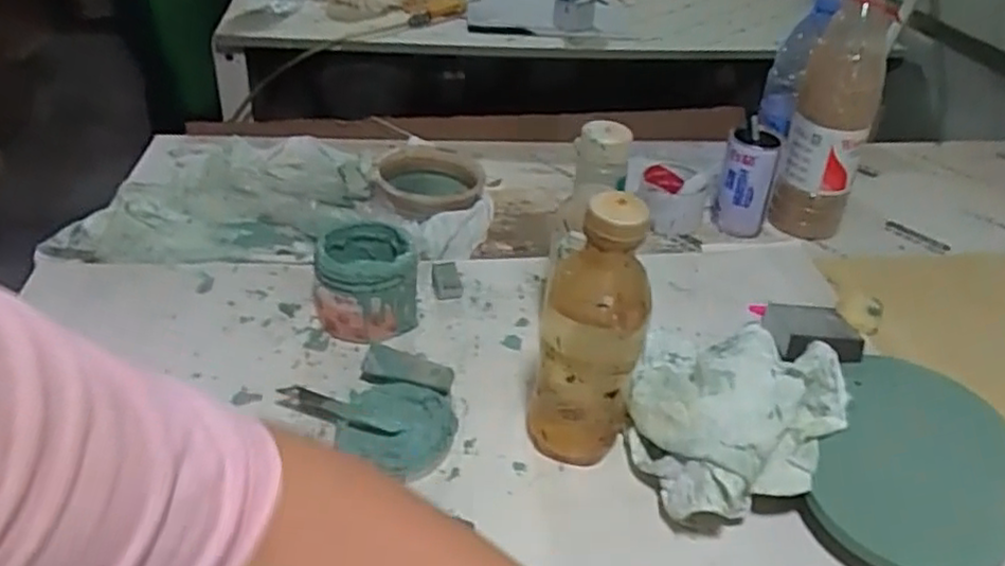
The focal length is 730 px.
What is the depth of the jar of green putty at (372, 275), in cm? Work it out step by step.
Edge pixels: (365, 222), (365, 344)
Physical size ~ 10.6 cm
Size in pixels = 344 - 222 = 122 px
Depth = focal length * physical size / size in pixels = 730 * 10.6 / 122 = 63.4 cm
